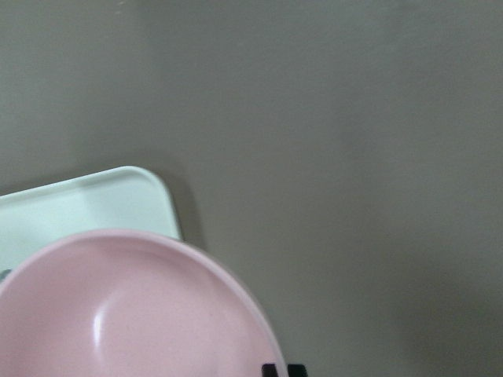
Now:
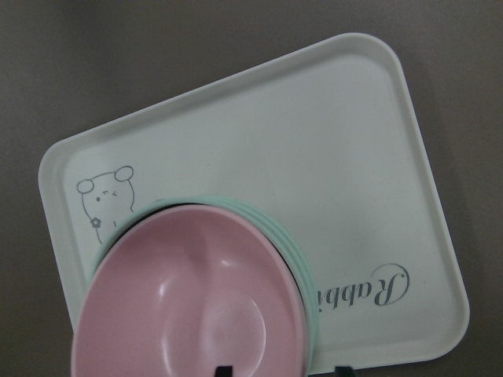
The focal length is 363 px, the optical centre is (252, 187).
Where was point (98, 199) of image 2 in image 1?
out of view
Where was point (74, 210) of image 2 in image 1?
out of view
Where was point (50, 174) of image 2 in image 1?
out of view
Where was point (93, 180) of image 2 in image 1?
out of view
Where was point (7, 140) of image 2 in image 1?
out of view
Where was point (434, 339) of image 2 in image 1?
out of view
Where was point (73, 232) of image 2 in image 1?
out of view
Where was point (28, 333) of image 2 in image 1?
out of view
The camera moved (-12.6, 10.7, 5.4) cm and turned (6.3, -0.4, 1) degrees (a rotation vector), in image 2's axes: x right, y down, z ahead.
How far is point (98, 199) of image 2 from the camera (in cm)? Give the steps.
Match in image 1: out of view, so can't triangulate
Estimated depth ≈ 31.4 cm
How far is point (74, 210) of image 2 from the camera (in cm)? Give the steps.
Match in image 1: out of view, so can't triangulate
Estimated depth ≈ 32.2 cm
